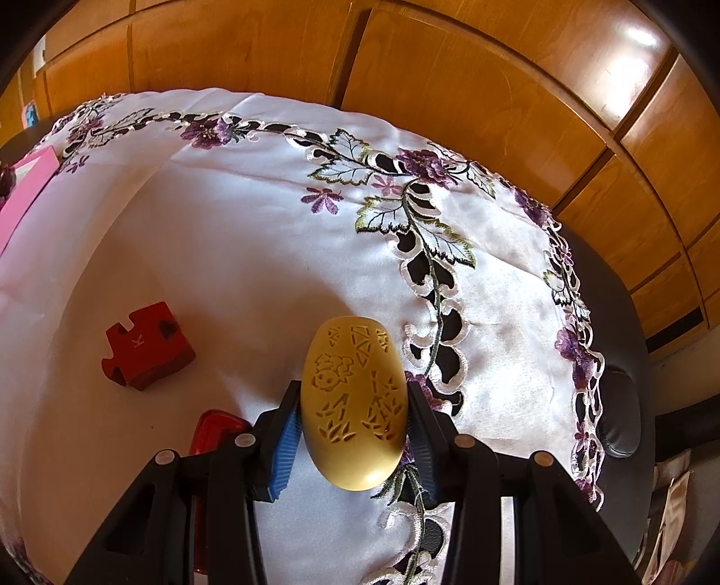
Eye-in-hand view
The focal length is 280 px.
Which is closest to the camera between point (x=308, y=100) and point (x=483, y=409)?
point (x=483, y=409)
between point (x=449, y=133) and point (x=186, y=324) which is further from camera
point (x=449, y=133)
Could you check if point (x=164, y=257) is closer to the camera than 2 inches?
No.
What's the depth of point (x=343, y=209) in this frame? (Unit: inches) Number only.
7.2
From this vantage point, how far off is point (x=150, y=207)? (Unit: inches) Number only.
5.5
